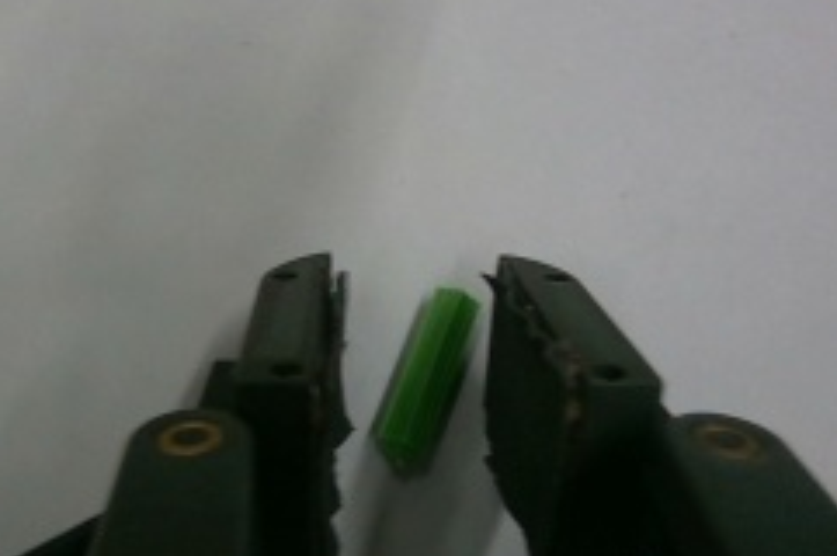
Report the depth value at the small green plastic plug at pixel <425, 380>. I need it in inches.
4.2 inches

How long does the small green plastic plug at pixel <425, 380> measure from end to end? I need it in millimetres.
28 millimetres

